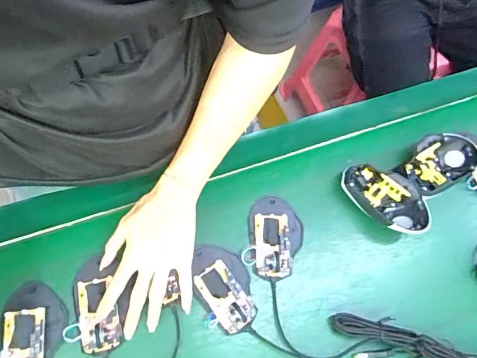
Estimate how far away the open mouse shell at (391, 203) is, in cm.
54.6
